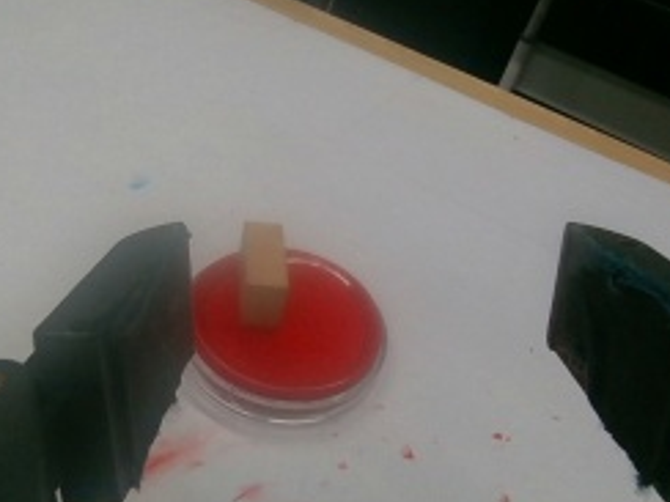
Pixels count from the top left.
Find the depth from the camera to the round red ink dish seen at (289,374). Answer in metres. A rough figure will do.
Approximately 0.21 metres
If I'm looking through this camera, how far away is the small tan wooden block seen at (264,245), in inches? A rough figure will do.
Approximately 9 inches
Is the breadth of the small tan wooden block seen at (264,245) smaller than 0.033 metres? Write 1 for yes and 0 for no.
1
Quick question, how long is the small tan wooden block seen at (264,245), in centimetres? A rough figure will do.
Approximately 4 centimetres
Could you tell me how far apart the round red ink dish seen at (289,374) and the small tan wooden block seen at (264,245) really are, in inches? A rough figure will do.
Approximately 2 inches
